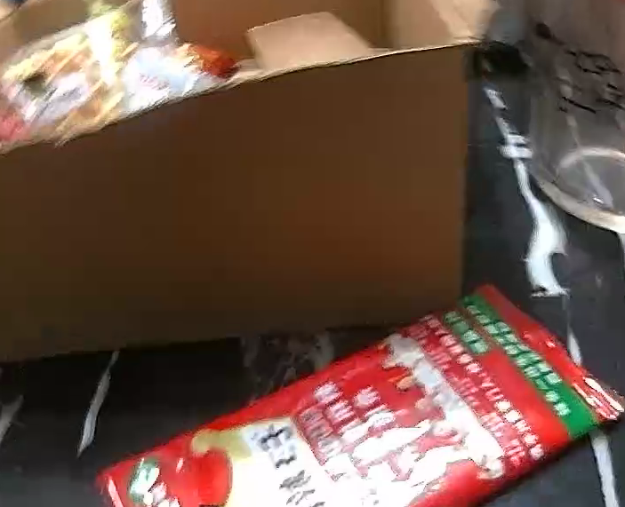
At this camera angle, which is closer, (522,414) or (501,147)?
(522,414)

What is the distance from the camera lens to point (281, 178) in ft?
0.42

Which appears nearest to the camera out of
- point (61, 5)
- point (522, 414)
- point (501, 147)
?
point (522, 414)

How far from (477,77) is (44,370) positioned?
264mm

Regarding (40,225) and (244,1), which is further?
(244,1)

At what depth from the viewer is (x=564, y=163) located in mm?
184

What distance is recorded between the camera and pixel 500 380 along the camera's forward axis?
13.5cm

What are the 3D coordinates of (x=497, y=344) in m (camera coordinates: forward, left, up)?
(0.144, -0.051, -0.024)

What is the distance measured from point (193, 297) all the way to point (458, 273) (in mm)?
77

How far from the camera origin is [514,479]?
0.12 meters

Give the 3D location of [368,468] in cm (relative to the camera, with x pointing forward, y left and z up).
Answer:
(12.2, -1.3, -5.1)

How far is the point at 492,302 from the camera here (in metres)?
0.16

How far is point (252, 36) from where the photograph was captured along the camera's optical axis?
0.898 ft

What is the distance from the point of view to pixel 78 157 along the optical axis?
117 millimetres

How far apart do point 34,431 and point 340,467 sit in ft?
0.34

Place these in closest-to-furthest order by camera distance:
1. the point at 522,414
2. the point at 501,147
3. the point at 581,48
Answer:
the point at 522,414 → the point at 581,48 → the point at 501,147

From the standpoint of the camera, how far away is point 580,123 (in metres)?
0.17

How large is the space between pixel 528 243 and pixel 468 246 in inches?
0.88

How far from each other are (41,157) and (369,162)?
0.249 feet

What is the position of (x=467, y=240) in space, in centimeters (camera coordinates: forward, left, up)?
(19.1, -5.5, 0.6)

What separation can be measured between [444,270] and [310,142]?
57 millimetres

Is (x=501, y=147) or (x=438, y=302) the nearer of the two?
(x=438, y=302)

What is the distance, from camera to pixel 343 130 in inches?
4.69
